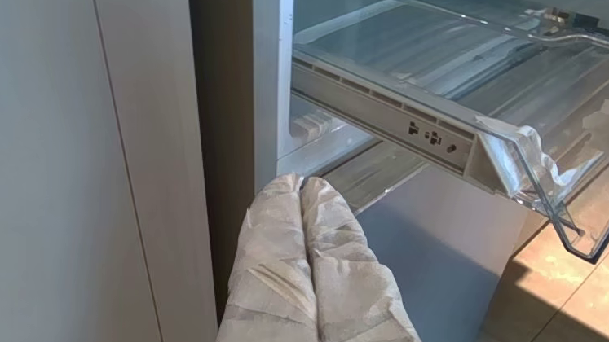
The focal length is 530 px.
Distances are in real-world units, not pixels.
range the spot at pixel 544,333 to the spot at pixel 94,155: 54.5 inches
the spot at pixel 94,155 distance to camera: 13.6 inches
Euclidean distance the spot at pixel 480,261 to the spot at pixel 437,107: 21.5 inches
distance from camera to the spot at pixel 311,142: 19.9 inches
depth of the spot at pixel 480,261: 34.9 inches
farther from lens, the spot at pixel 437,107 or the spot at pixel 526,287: the spot at pixel 526,287
